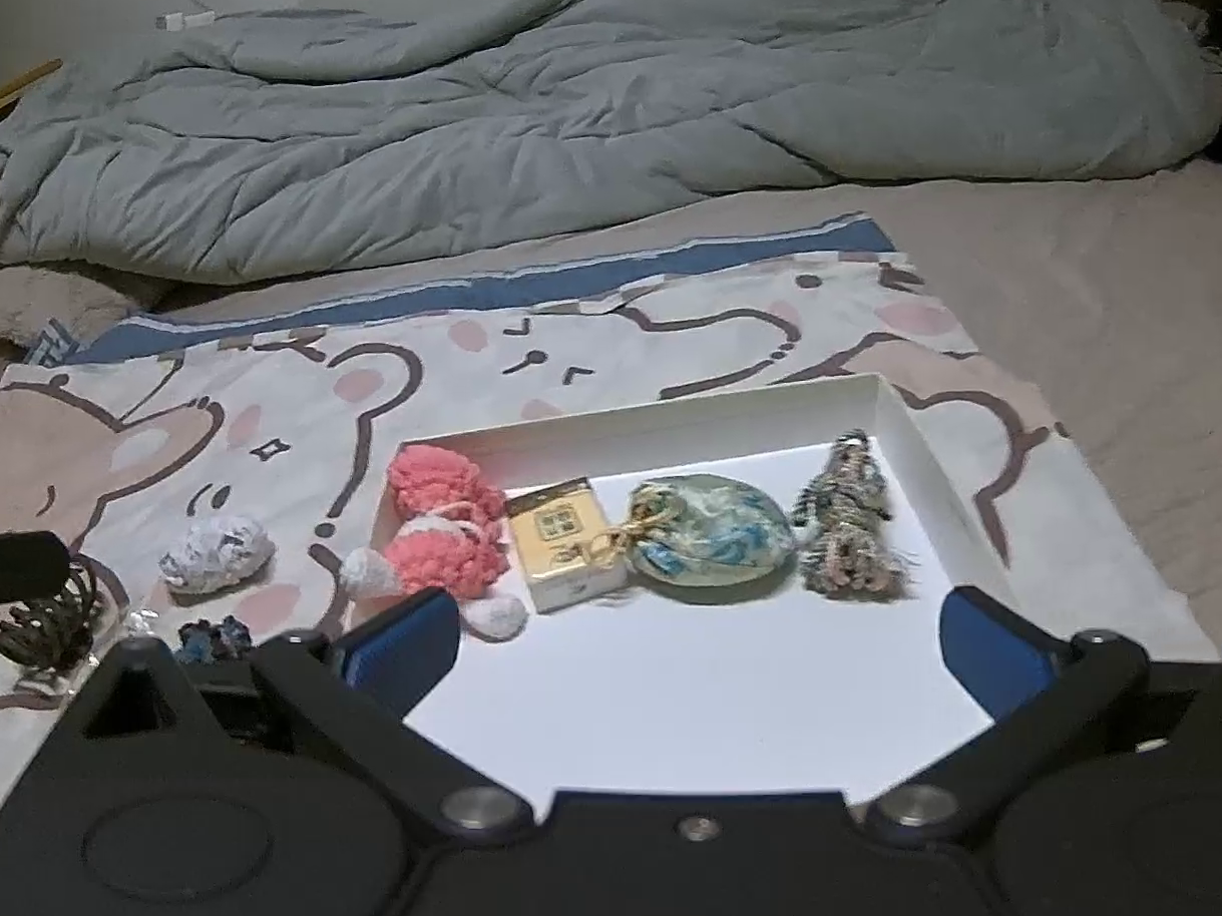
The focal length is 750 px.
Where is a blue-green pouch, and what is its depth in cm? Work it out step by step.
Location: (721, 535)
Edge pixels: (618, 536), (790, 527)
Span in the image = sqrt((790 - 618)**2 + (536 - 527)**2) = 172 px
True span ~ 9.1 cm
Distance = focal length * true span / span in the image = 750 * 9.1 / 172 = 39.7 cm
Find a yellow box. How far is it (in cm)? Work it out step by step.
Location: (562, 540)
Edge pixels: (514, 563), (609, 526)
Span in the image = sqrt((609 - 514)**2 + (563 - 526)**2) = 102 px
True span ~ 5.6 cm
Distance = focal length * true span / span in the image = 750 * 5.6 / 102 = 41.2 cm
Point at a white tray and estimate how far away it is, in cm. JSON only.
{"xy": [691, 410], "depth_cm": 46.6}
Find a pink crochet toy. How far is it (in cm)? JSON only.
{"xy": [445, 525], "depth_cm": 38.7}
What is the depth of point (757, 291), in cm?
63.5
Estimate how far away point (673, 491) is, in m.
0.41
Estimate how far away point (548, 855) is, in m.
0.05
